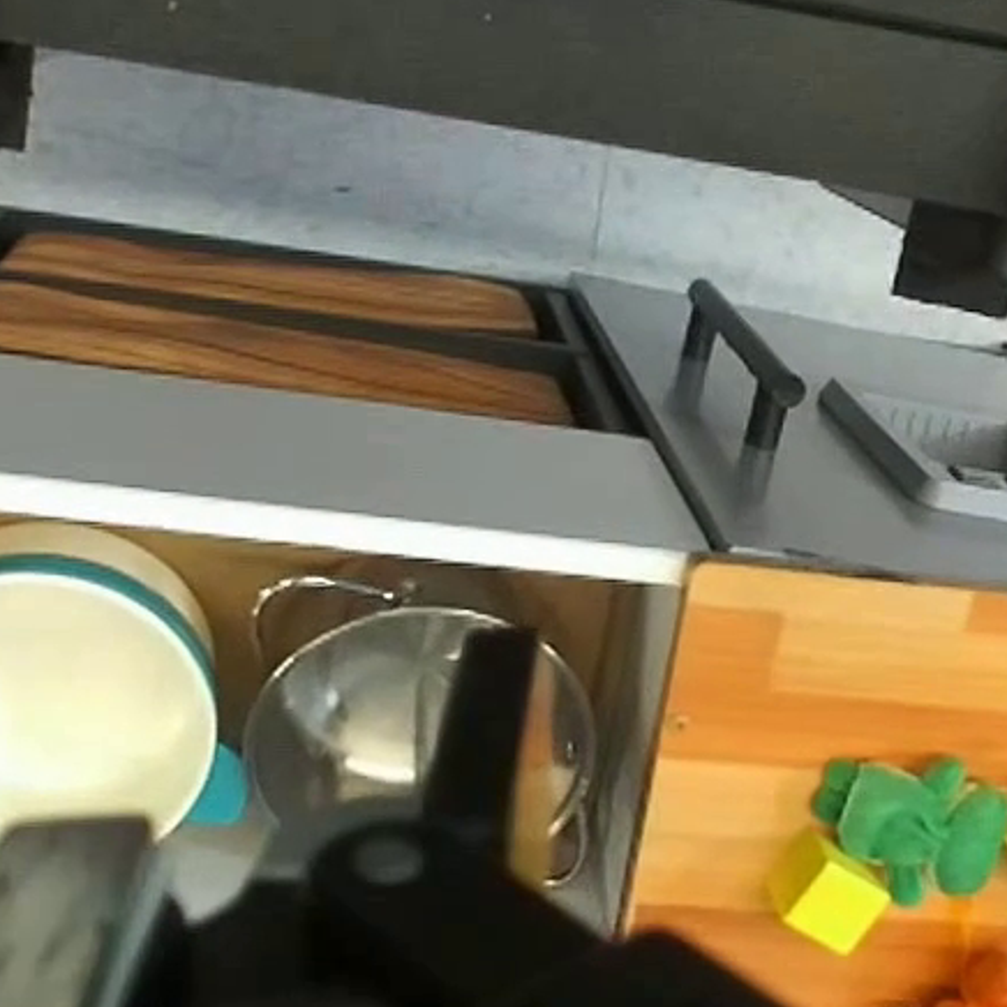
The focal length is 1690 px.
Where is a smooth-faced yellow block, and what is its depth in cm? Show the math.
Position in the image: (823, 888)
Endpoints: (779, 860), (870, 927)
Size in pixels = sqrt((870 - 779)^2 + (927 - 860)^2) = 113 px
Real size ≈ 4.2 cm
Depth = focal length * real size / size in pixels = 1690 * 4.2 / 113 = 62.8 cm
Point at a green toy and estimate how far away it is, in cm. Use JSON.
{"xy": [927, 825], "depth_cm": 62.6}
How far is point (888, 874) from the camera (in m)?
0.637
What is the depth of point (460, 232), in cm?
112.3
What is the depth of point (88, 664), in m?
0.600
